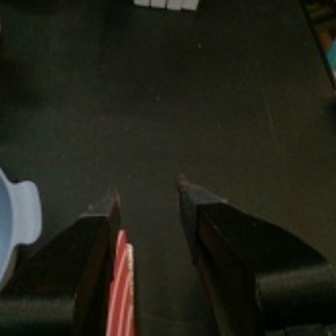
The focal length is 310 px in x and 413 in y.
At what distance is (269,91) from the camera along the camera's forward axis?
1.300ft

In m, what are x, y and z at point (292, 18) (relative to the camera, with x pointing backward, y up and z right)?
(-0.468, 0.169, 0.185)

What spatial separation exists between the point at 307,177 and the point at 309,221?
0.041 meters

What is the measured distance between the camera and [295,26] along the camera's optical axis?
1.518 ft

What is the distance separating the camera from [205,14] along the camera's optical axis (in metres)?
0.435

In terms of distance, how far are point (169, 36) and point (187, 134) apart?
123 mm

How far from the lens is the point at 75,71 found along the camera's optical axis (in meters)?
0.348

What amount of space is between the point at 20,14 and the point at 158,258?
11.23 inches

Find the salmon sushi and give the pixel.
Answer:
(120,301)

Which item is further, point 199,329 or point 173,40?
point 173,40

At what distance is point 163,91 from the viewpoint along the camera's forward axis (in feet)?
1.182

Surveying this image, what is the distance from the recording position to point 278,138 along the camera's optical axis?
1.205 ft

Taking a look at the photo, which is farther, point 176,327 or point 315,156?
point 315,156

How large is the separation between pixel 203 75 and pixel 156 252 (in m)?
0.187

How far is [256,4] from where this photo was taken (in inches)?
18.33

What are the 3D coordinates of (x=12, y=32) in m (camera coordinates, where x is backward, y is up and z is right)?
(-0.354, 0.123, -0.188)

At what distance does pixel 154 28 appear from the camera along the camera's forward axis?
1.324 feet
